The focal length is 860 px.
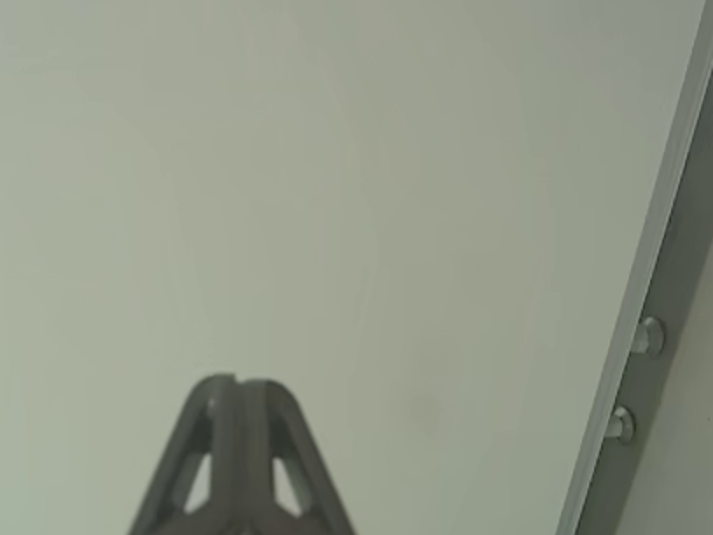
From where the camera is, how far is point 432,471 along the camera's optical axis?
0.815 meters

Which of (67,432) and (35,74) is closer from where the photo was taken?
(35,74)

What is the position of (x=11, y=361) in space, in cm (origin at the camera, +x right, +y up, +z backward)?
(-28.4, -7.7, -66.8)

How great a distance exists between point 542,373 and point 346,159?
10.88 inches

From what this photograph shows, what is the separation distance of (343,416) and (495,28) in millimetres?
343

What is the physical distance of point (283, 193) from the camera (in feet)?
2.185

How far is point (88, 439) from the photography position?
71.5cm

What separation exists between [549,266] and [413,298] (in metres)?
0.116

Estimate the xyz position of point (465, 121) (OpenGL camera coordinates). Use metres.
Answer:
(0.079, 0.108, -0.677)

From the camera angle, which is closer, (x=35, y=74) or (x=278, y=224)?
(x=35, y=74)

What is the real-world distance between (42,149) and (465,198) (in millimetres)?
329

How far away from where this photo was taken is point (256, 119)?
0.638 m

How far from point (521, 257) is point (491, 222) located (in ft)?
0.141

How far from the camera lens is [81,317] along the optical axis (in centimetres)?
66.9

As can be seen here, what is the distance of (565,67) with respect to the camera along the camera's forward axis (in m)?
0.675

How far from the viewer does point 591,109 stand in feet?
2.281

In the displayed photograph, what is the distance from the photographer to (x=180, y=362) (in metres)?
0.704

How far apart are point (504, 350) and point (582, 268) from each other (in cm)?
9.4

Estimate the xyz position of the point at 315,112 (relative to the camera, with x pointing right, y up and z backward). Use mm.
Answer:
(-32, 113, -646)

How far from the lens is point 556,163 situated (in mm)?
708
